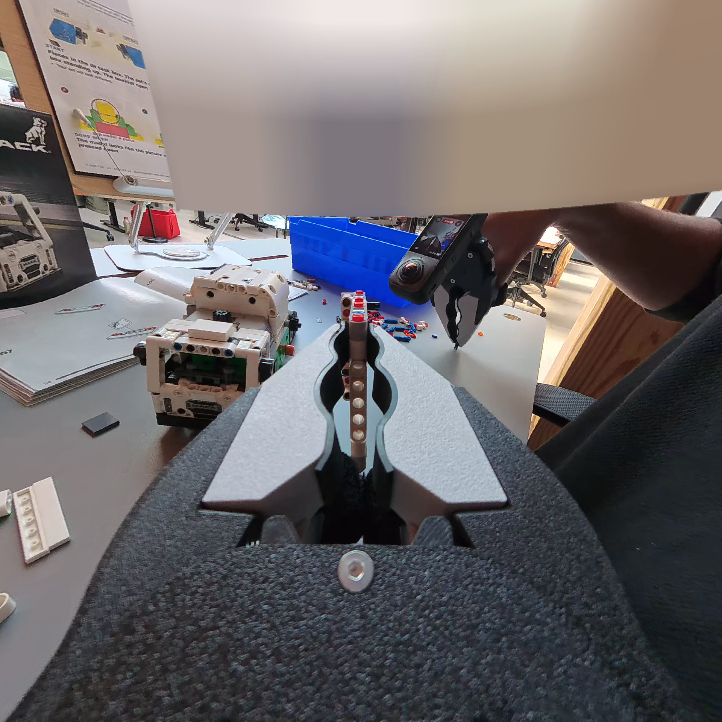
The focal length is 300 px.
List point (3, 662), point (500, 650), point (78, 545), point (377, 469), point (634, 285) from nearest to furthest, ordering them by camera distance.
point (500, 650) → point (377, 469) → point (3, 662) → point (78, 545) → point (634, 285)

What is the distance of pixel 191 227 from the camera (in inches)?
171.48

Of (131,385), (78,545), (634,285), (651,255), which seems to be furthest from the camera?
(634,285)

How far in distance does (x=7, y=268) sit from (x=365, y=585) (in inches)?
19.05

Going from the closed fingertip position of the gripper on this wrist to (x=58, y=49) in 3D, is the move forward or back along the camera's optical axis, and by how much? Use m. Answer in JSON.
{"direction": "forward", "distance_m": 0.228}

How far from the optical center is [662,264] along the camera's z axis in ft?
1.034

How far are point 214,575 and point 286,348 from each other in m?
0.274

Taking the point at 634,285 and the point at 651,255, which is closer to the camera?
the point at 651,255

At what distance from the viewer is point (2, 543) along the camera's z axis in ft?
0.490

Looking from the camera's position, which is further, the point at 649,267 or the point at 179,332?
the point at 649,267

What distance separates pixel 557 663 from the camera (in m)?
0.041

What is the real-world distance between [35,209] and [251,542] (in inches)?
18.43

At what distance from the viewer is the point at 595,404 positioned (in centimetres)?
28.3

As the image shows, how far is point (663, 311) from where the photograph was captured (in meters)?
0.348

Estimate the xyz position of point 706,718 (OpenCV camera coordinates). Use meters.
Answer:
(0.137, 0.142, 0.120)

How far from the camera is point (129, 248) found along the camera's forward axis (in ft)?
1.888

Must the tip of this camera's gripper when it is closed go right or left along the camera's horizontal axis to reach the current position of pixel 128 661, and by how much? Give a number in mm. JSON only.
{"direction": "left", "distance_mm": 31}

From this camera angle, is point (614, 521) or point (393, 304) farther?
point (393, 304)

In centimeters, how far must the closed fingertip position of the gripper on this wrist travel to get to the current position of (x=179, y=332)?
13.5

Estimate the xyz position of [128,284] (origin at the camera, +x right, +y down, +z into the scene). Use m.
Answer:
(-0.305, -0.100, 0.396)

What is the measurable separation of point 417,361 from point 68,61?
61.5 centimetres

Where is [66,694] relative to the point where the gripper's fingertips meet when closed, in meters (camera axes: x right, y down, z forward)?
(-0.039, 0.059, -0.112)

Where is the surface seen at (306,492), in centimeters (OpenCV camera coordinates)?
(-1.2, 2.9, 6.8)

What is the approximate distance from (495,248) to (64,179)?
488mm

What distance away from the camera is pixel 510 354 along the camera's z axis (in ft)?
1.451

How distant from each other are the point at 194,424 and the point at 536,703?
229mm

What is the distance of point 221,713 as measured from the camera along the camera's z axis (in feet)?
0.121
